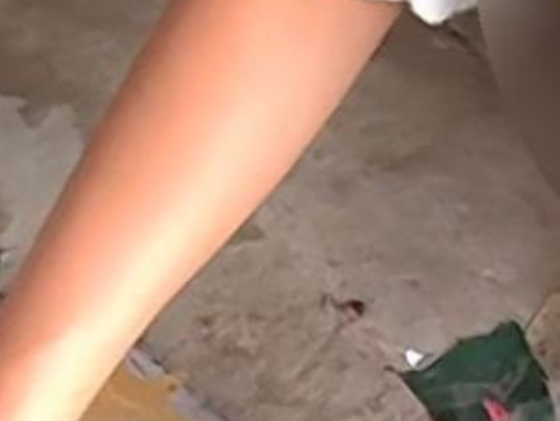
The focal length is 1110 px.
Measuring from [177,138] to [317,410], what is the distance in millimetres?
220

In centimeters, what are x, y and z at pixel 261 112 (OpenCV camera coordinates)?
(-0.6, -3.1, 35.7)

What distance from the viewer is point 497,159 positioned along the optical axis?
0.60m

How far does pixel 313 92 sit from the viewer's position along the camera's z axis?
14.30 inches

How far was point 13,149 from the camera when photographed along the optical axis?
2.075 feet

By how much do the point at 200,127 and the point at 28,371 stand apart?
9.3 cm

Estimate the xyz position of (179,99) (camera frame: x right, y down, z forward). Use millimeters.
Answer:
(-31, -35, 348)

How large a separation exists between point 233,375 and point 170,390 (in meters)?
0.05

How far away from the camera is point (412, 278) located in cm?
56.8

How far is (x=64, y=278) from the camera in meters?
0.35

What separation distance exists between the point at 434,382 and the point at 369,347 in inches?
1.43

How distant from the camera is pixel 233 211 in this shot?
371 mm

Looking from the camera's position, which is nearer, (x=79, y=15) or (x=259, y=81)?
(x=259, y=81)

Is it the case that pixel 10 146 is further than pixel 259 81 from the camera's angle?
Yes

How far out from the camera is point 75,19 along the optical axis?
0.68 meters

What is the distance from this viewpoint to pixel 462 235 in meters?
0.58

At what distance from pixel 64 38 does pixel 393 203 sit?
0.765 feet

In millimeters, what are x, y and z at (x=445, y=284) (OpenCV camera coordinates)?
(84, 37, 567)

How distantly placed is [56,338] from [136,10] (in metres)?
0.37

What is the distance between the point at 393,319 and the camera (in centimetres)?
55.7
